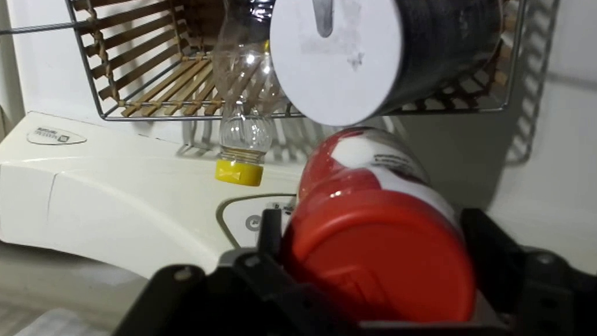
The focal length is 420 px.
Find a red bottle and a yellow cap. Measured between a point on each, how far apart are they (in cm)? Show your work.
Red bottle: at (373, 242), depth ≈ 13.0 cm
Yellow cap: at (236, 172), depth ≈ 32.2 cm
Gap across the image ≈ 7.3 cm
Depth gap = 32.2 − 13.0 = 19.2 cm
Straight-line distance = √(gap across the image² + depth gap²) = √(7.3² + 19.2²) = 20.5 cm
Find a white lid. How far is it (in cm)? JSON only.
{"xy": [336, 69], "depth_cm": 21.6}
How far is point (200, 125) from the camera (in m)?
0.459
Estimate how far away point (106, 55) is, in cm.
35.2
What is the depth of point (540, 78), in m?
0.381
